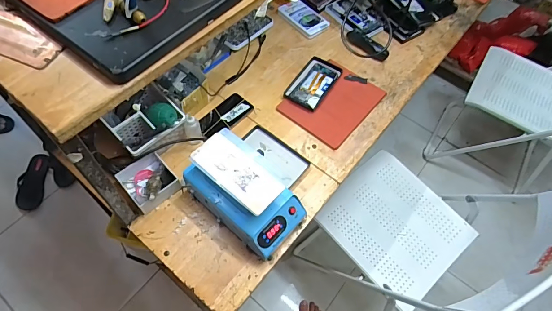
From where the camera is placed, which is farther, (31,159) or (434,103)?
(434,103)

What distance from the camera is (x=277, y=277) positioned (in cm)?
136.4

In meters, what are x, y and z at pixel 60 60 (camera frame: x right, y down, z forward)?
(-0.283, -0.124, 0.459)

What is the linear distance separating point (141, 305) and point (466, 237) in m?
1.119

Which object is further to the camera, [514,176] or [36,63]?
[514,176]

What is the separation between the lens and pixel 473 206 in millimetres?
1038

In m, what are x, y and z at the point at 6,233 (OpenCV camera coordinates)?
(-1.049, 0.304, 1.356)

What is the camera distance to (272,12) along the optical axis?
3.471 ft

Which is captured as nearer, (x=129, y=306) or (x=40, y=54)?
(x=40, y=54)

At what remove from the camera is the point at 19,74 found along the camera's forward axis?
442 mm

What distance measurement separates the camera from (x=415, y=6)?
1046 millimetres

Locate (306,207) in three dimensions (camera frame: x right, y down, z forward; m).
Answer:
(0.069, 0.116, 0.793)

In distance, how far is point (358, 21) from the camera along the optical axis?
105.3cm

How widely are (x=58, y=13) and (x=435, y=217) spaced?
3.474 ft

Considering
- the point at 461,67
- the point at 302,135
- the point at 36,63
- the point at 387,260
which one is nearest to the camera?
the point at 36,63

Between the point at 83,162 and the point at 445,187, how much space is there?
4.829 ft

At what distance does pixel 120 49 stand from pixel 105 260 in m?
1.109

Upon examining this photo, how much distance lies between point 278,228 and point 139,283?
84.4cm

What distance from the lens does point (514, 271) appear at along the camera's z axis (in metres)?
1.336

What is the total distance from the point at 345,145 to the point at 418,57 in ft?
1.208

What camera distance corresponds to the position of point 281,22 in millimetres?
1041

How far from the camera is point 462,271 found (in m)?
1.389

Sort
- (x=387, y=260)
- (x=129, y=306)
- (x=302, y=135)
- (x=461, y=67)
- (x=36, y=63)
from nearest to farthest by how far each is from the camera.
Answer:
(x=36, y=63)
(x=302, y=135)
(x=387, y=260)
(x=129, y=306)
(x=461, y=67)
